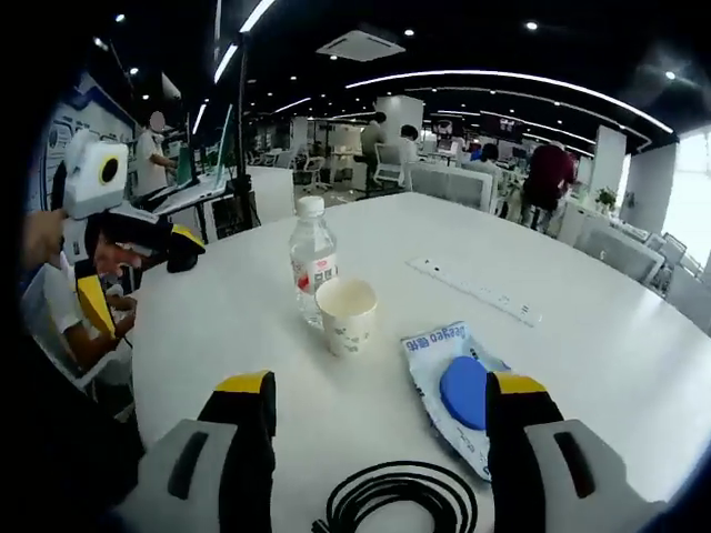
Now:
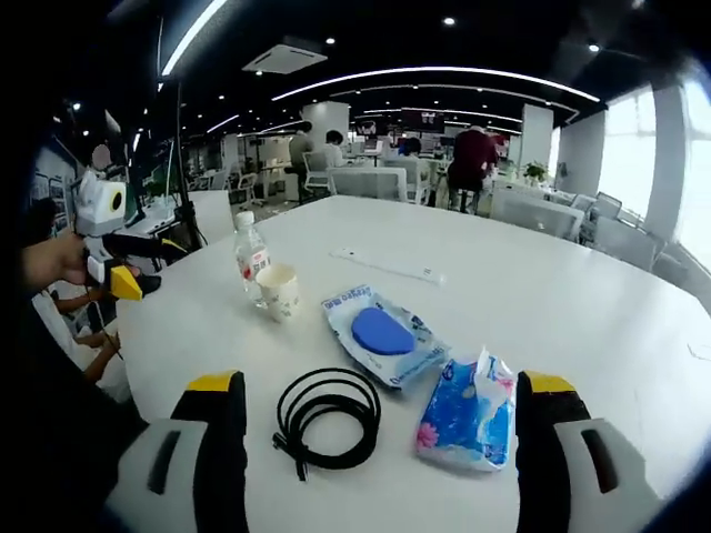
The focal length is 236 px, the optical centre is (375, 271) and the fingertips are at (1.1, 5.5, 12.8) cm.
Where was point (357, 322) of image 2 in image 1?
[447, 377]
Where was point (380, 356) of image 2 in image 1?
[473, 433]
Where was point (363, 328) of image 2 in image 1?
[454, 387]
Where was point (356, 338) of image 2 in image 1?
[444, 402]
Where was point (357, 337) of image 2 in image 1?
[446, 400]
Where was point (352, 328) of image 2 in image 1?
[441, 386]
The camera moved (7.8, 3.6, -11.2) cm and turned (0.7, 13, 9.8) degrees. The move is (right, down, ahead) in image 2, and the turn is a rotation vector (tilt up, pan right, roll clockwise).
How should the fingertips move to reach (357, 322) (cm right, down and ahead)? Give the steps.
Match in image 1: (447, 377)
Lens distortion: too large to triangulate
Depth ≈ 37.7 cm
Right of the camera = (x − centre x) × depth ÷ focal length = (357 − 375) × 37.7 ÷ 236 = -2.9 cm
Down from the camera = (y − centre y) × depth ÷ focal length = (322 − 271) × 37.7 ÷ 236 = 8.1 cm
From the fingertips = (right, down, depth) − fingertips = (-2.9, 8.1, 37.7) − (1.1, 5.5, 12.8) = (-4.0, 2.6, 24.9) cm
If I closed now, would that point be between the fingertips? no
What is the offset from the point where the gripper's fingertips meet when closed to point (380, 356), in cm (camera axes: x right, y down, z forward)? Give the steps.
Match in image 1: (473, 433)
Lens distortion: too large to triangulate
Depth ≈ 32.6 cm
Right of the camera ≈ 0.8 cm
Down from the camera ≈ 12.3 cm
From the fingertips = (right, down, depth) − fingertips = (0.8, 12.3, 32.6) − (1.1, 5.5, 12.8) = (-0.3, 6.8, 19.8) cm
If I closed now, would that point be between the fingertips? no
